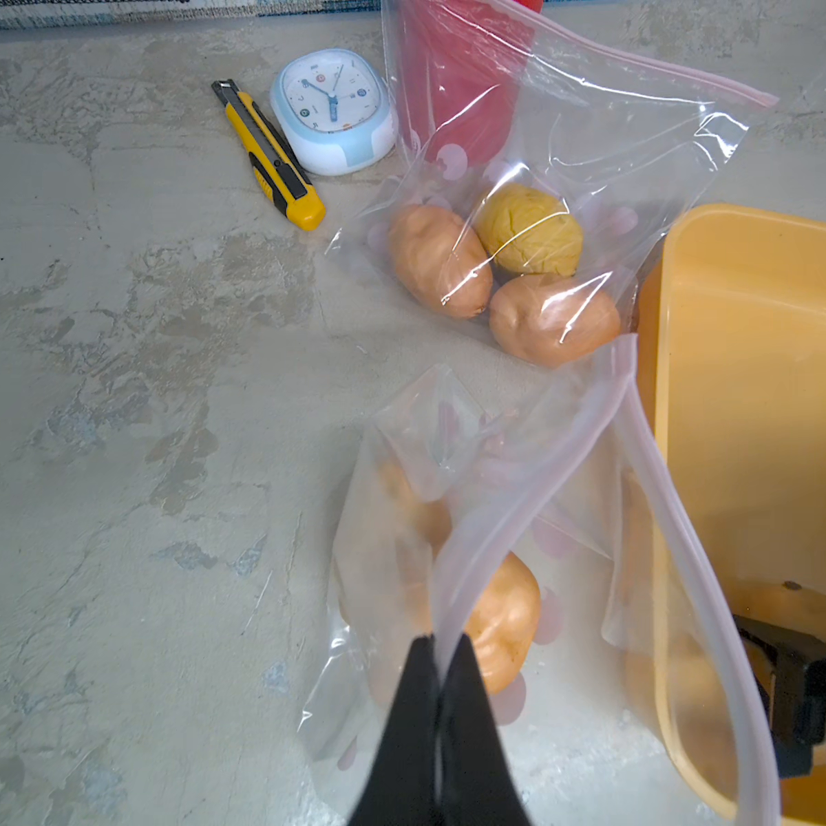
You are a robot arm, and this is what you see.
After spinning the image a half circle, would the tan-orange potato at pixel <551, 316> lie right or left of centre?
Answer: left
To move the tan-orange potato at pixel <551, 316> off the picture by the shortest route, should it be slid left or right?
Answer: right
